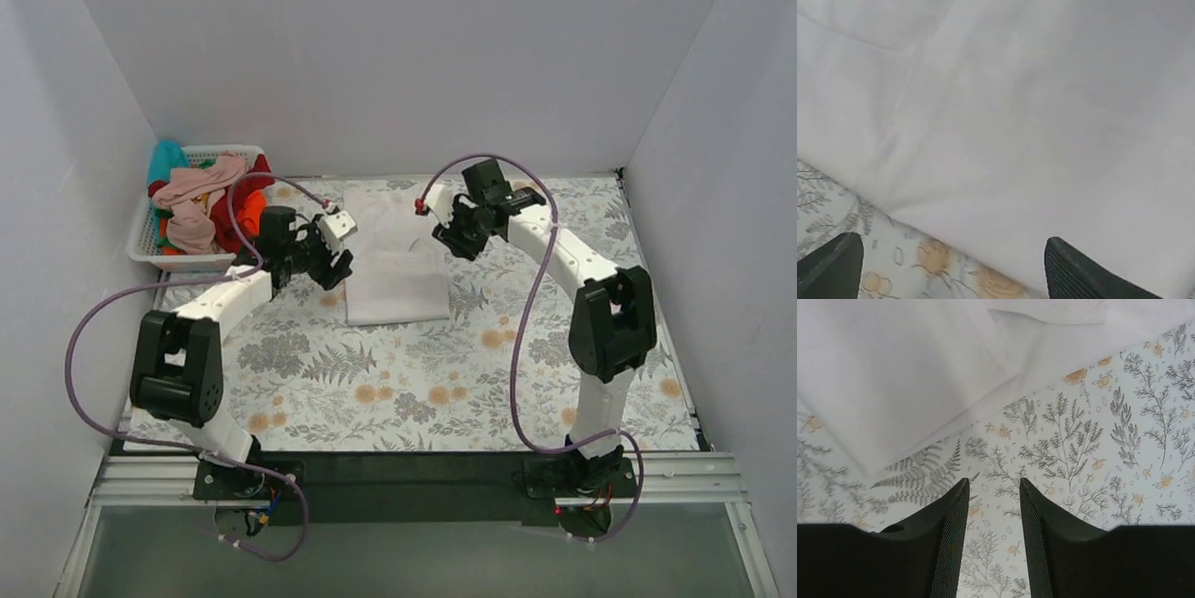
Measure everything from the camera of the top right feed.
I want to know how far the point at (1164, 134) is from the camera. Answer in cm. 25.9 centimetres, roughly.
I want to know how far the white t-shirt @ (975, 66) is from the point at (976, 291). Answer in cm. That's roughly 12.7 centimetres.
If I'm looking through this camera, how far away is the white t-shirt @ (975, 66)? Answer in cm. Somewhere near 27.7 centimetres.
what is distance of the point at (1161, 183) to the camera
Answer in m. Close to 0.253 metres.
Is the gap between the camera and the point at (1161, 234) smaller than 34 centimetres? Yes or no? Yes
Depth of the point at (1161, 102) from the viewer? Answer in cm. About 26.3 centimetres from the camera.
